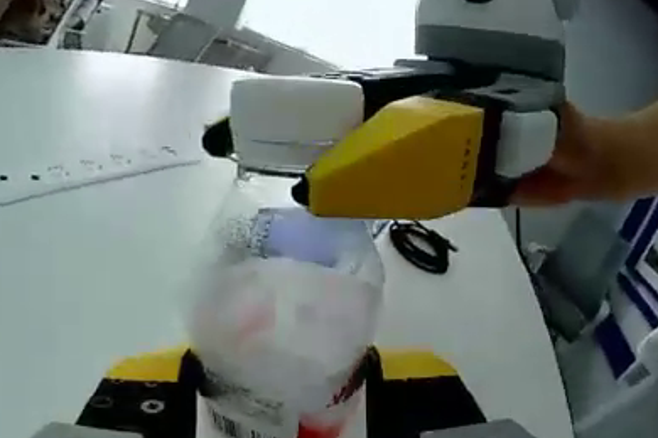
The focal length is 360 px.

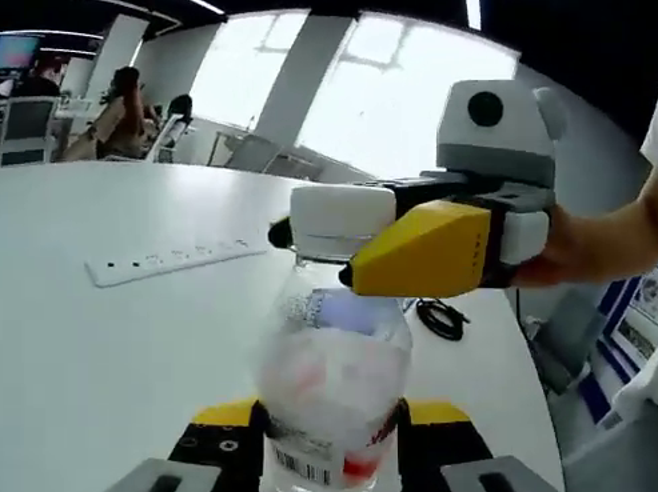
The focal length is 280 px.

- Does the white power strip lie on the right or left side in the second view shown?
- left
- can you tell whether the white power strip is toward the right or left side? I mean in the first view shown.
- left
